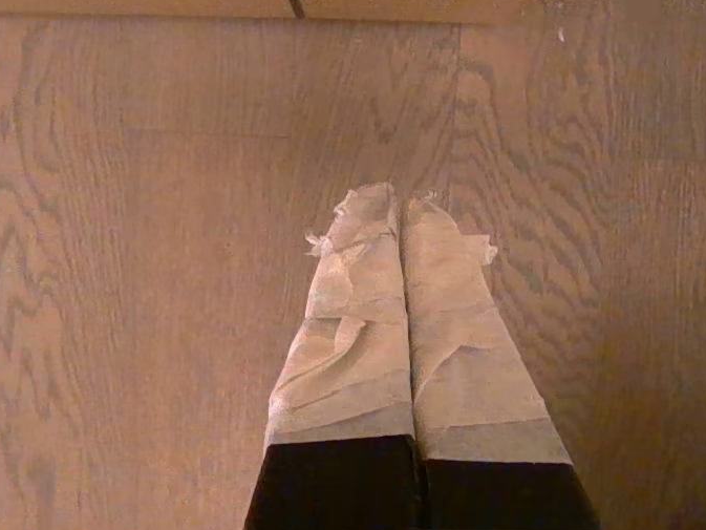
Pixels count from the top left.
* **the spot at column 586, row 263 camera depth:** 22.8in.
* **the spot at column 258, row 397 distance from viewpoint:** 23.4in.
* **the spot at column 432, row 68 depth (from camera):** 21.8in.
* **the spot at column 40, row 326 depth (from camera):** 22.9in.
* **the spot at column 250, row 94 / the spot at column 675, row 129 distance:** 13.8in.
